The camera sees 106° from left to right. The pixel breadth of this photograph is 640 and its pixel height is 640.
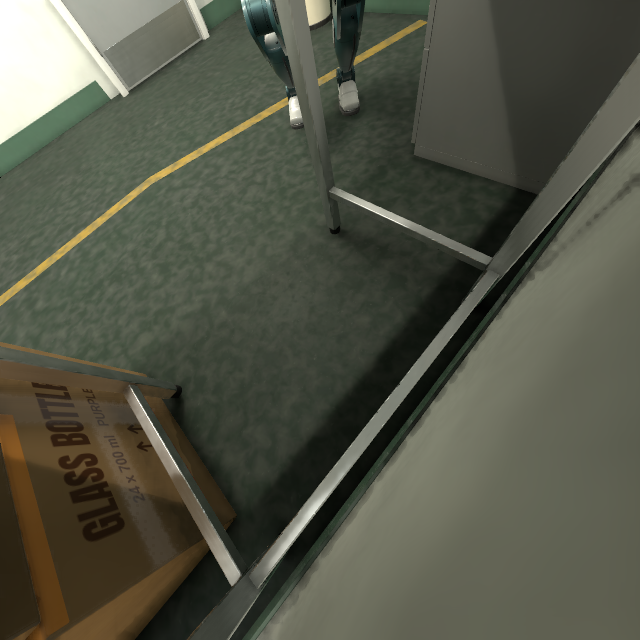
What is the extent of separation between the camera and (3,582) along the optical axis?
0.836ft

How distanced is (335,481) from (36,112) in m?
2.959

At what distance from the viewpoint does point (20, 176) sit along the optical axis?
1.664 metres

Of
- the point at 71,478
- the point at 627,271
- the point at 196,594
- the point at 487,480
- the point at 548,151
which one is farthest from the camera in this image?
the point at 548,151

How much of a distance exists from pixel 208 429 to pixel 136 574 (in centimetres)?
35.6

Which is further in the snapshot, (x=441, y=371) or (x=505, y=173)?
(x=505, y=173)

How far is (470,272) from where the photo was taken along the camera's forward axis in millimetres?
724

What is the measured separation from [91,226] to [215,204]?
0.714 metres

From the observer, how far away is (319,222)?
92.9 cm

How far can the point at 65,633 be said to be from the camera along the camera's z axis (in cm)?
26.4

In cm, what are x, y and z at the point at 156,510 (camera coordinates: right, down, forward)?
(-30.7, 35.8, 44.9)

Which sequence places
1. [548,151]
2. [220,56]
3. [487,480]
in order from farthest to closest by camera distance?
1. [220,56]
2. [548,151]
3. [487,480]

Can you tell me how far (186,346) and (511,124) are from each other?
1.222 metres

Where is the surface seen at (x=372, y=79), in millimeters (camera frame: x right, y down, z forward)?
(275, -1258, 1252)

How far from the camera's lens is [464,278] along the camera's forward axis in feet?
2.364

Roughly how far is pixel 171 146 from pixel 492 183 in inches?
65.60

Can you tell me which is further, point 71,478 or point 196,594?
point 196,594

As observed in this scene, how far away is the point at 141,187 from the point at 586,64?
5.698ft

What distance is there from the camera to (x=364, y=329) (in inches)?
28.36

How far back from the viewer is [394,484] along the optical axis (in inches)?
12.13

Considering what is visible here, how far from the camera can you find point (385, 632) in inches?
4.72

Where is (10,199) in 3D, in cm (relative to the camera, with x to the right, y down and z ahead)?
(-200.8, -78.2, 155.3)

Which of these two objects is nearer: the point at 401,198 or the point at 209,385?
the point at 209,385
